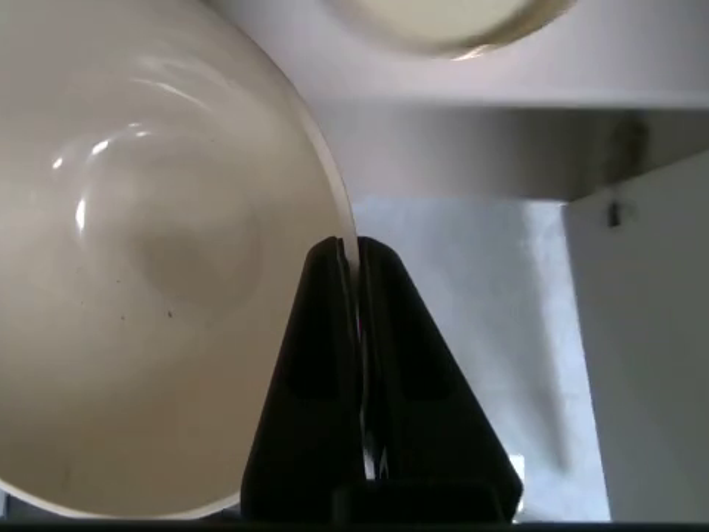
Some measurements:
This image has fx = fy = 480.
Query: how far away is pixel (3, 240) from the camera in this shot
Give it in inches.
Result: 6.6 in
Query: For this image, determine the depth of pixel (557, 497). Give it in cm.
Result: 71.8 cm
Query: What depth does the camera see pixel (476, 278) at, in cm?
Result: 71.3 cm
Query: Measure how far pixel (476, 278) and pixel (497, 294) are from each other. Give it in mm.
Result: 37 mm
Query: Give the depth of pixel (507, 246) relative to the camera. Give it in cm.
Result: 71.0 cm
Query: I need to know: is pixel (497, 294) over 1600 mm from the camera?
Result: No
